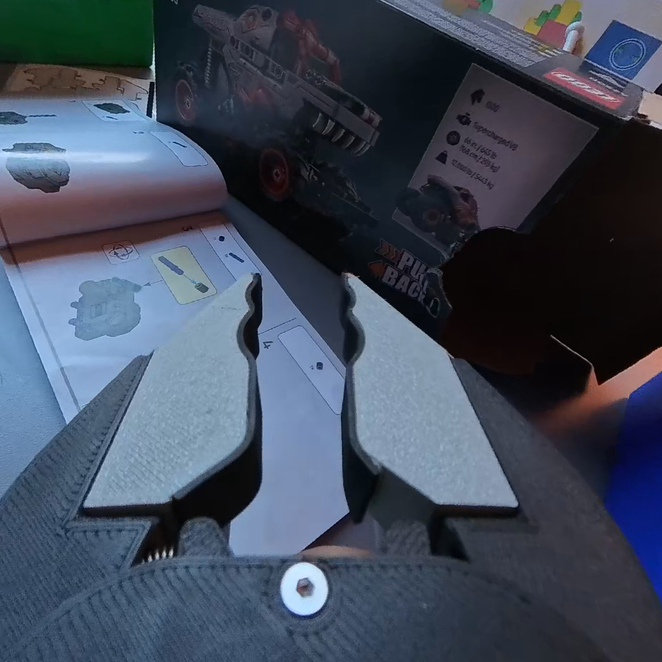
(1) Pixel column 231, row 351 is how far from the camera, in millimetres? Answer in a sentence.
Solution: Pixel column 231, row 351 appears at a camera distance of 94 millimetres.
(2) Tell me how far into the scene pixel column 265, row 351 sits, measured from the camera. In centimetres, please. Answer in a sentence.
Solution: Pixel column 265, row 351 is at a depth of 20.8 centimetres.
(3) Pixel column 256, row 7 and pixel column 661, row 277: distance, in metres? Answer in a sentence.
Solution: The segment joining pixel column 256, row 7 and pixel column 661, row 277 has a length of 0.251 metres.
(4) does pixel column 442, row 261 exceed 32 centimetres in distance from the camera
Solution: Nope.
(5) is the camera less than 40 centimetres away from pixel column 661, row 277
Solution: Yep.
